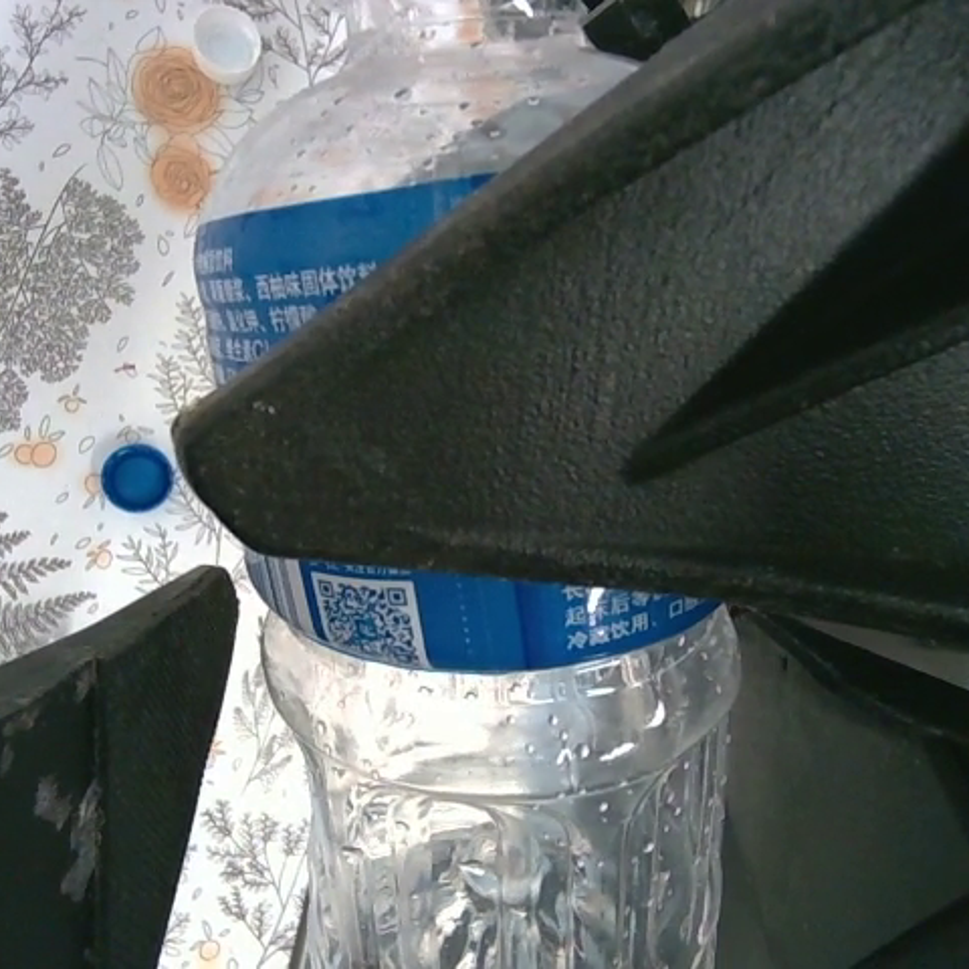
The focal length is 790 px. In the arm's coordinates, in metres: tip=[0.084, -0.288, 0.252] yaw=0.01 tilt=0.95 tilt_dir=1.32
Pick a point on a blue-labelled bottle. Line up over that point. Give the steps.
Blue-labelled bottle: pixel (499, 707)
Going straight down, the gripper lands at: (293, 543)
Offset right in the image: about -0.014 m (measured in the arm's xy plane; from this camera angle, the point appears right of the landing spot)
Offset up in the image: about -0.010 m
Image right, in the arm's axes = (cos(yaw), sin(yaw)) = (cos(0.01), sin(0.01)) = (1.000, 0.010)
Image up, in the arm's axes = (-sin(yaw), cos(yaw)) = (-0.010, 1.000)
Move = offset right * image right + offset up * image up = -0.014 * (1.000, 0.010) + (-0.010) * (-0.010, 1.000) = (-0.014, -0.010) m
Target = tip + move = (0.084, -0.288) + (-0.014, -0.010) = (0.070, -0.298) m
Distance to move = sqrt((-0.014)^2 + (-0.010)^2) = 0.017 m
Lined up before the move (within 0.02 m)? 0.017 < 0.02, so yes
